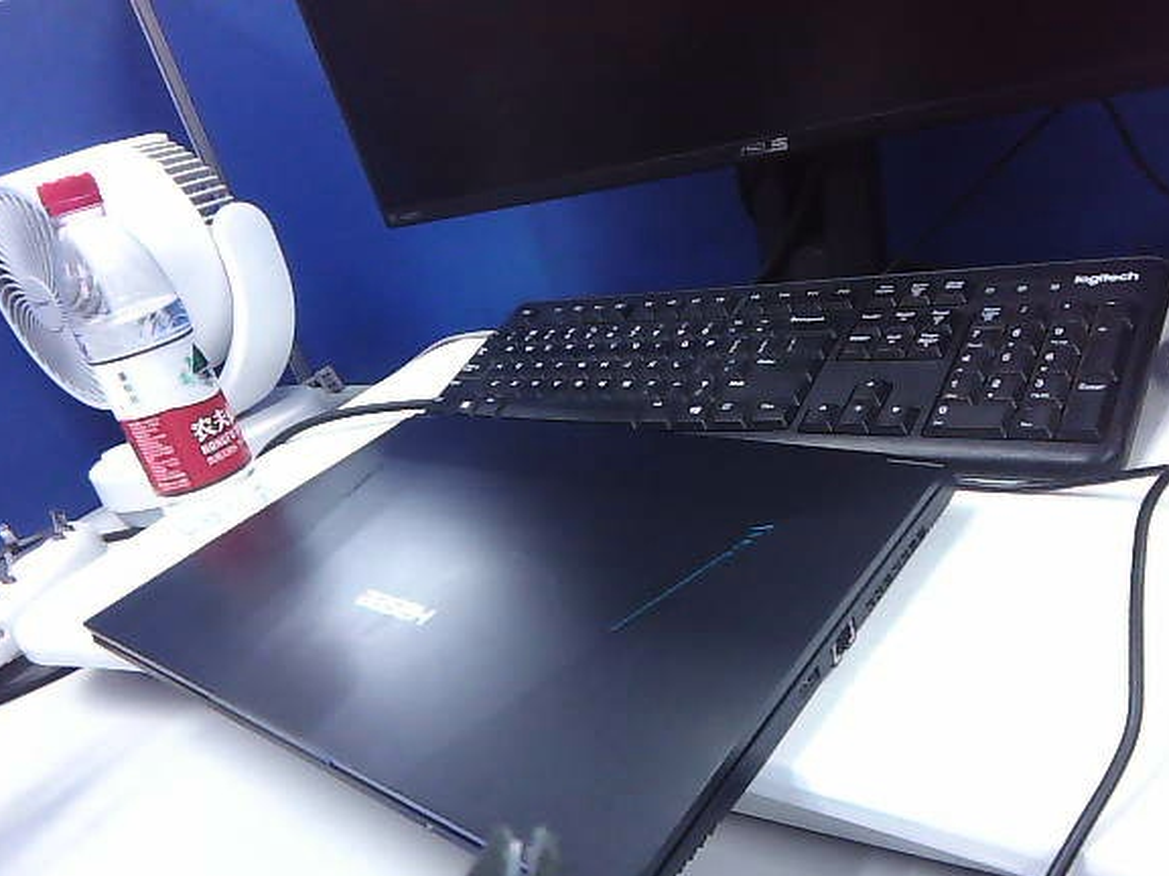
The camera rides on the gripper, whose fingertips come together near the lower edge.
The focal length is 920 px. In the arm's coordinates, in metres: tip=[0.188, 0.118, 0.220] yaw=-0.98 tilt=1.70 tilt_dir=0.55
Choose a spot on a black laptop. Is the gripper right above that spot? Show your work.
Black laptop: at (536, 631)
Going straight down, the gripper lands: below the picture
Error right in the picture ≈ -0.053 m
Error up in the picture ≈ 0.233 m
Picture right, in the arm's axes = (cos(yaw), sin(yaw)) = (cos(-0.98), sin(-0.98)) = (0.557, -0.830)
Picture up, in the arm's axes = (-sin(yaw), cos(yaw)) = (0.830, 0.557)
Move = error right × picture right + error up × picture up = -0.053 × (0.557, -0.830) + 0.233 × (0.830, 0.557) = (0.164, 0.174) m
Goal = tip + move = (0.188, 0.118) + (0.164, 0.174) = (0.352, 0.292) m
Distance to move = √(0.164² + 0.174²) = 0.239 m
Lined up (within 0.02 m)? 0.239 ≥ 0.02, so no
